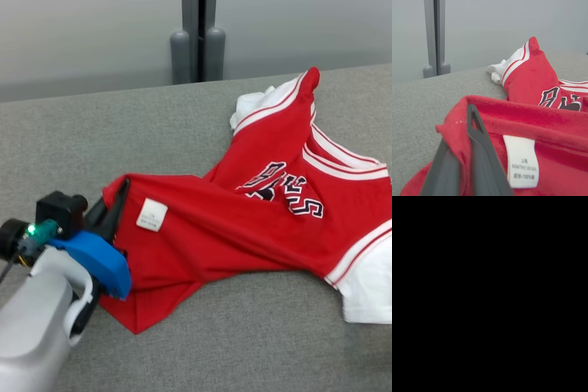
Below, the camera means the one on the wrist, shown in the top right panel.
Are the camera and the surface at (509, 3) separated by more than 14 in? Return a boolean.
True
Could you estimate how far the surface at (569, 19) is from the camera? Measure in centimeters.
85.5 cm.
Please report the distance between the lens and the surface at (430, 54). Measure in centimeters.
56.1 cm.
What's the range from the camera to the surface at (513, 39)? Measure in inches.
28.8 in.
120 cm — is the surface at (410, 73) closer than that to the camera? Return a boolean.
True
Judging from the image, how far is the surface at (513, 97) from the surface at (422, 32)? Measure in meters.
0.416 m.
